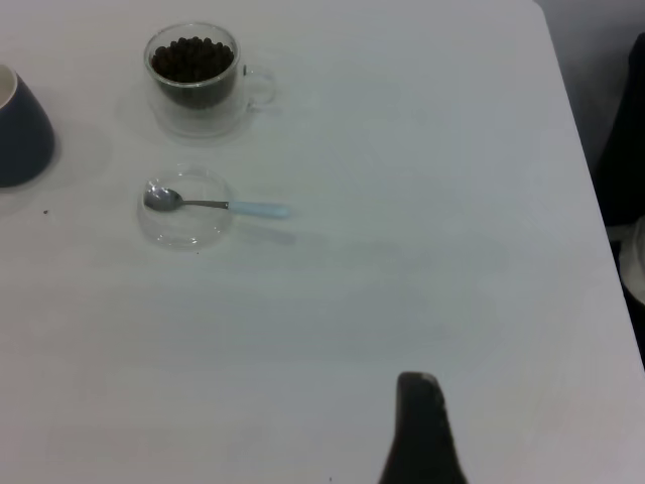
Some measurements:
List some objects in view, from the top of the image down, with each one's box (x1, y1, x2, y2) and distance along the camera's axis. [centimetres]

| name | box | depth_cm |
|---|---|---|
| clear glass mug | [144, 22, 275, 138] | 59.3 |
| dark blue cup | [0, 65, 54, 187] | 54.3 |
| clear glass saucer | [137, 164, 232, 249] | 55.5 |
| spoon with blue handle | [144, 187, 290, 219] | 55.9 |

